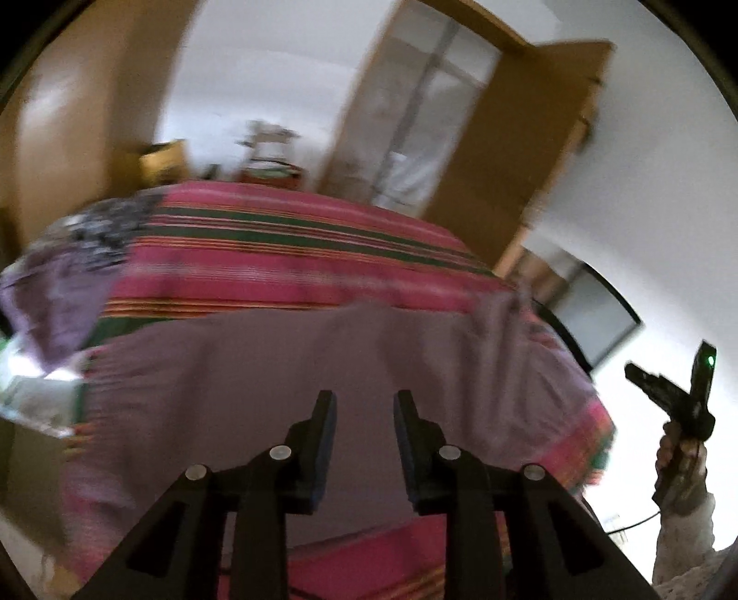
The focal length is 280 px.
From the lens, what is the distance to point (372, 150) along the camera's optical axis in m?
1.595

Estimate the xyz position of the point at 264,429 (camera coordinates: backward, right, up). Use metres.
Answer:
(-0.178, -0.070, -0.072)

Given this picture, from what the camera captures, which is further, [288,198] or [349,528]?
[288,198]

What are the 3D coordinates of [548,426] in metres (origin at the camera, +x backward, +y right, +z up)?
(-0.298, 0.239, -0.133)

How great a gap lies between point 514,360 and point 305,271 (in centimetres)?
30.8

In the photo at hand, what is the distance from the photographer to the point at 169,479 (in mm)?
121

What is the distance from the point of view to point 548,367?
1.343 feet

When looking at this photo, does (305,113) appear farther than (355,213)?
Yes

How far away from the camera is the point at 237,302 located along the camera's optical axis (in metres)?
0.277

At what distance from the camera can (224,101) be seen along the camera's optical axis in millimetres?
929

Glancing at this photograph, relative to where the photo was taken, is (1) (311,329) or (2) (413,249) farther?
(2) (413,249)

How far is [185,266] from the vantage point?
0.284 metres

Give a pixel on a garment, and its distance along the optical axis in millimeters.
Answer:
(286, 383), 214 millimeters

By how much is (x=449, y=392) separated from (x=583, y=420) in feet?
0.979

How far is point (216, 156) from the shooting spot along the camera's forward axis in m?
1.114

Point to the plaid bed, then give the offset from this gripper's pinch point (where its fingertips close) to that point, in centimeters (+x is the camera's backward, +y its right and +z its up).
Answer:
(295,259), offset (-24.8, -9.7, 12.6)

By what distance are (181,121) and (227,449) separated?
5.164 ft

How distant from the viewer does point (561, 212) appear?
1.109 meters

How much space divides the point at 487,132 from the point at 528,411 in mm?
1668
